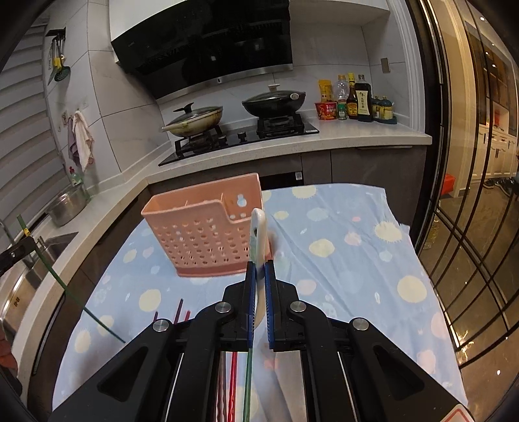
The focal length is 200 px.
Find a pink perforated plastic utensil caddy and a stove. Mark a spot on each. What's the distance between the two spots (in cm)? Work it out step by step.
Pink perforated plastic utensil caddy: at (200, 224), depth ≈ 27.5 cm
Stove: at (276, 128), depth ≈ 88.8 cm
Difference in the image plane ≈ 46.7 cm
Depth difference = 88.8 − 27.5 = 61.3 cm
Total distance = √(difference in the image plane² + depth difference²) = √(46.7² + 61.3²) = 77.1 cm
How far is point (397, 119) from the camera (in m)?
0.810
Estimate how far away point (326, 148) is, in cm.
69.5
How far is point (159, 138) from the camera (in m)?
1.124
